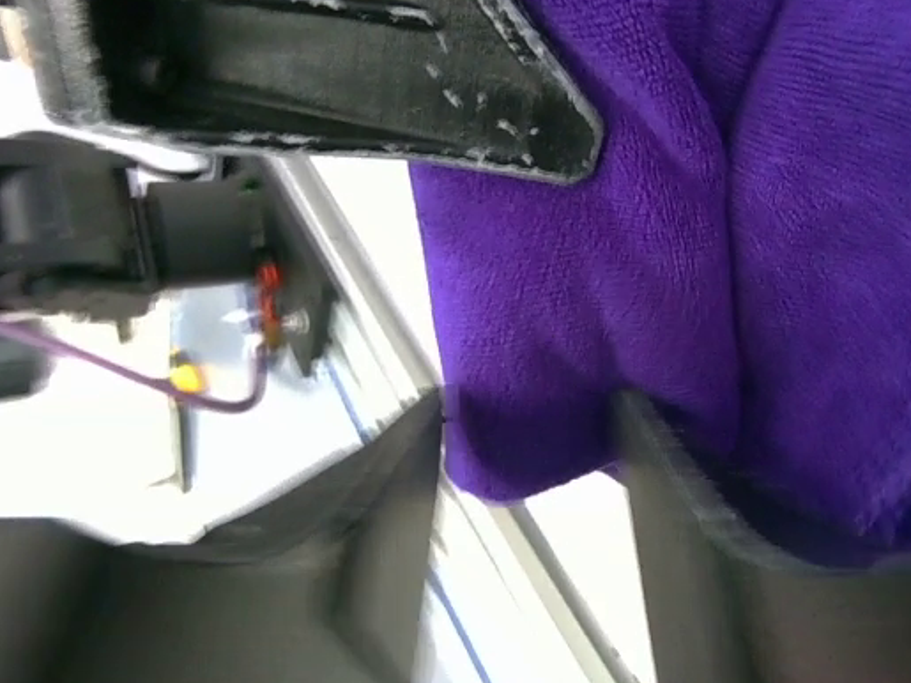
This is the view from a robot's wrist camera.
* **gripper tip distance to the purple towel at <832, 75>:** 0.085m
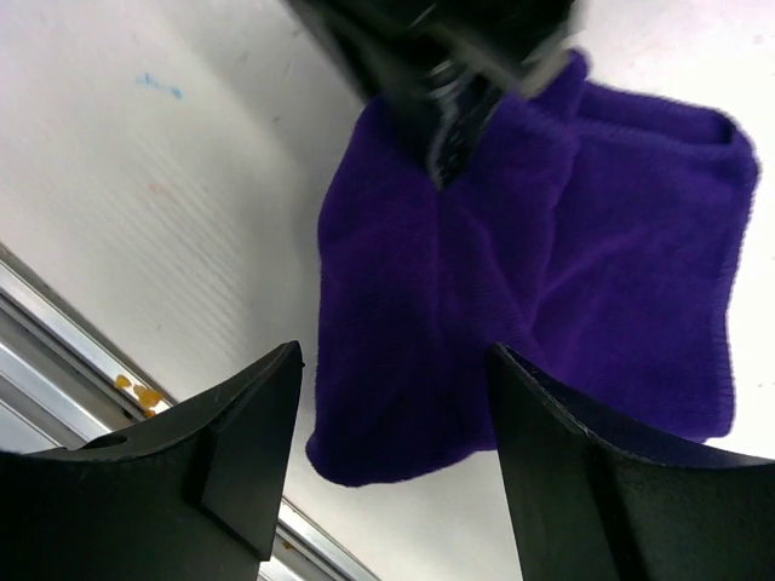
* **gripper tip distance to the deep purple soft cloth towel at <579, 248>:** 0.094m
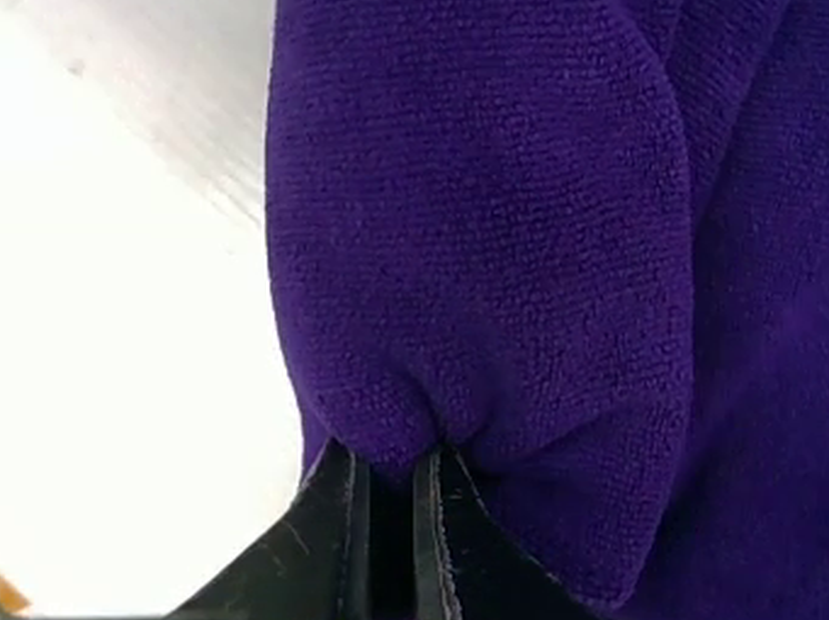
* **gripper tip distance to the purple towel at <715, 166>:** 0.068m
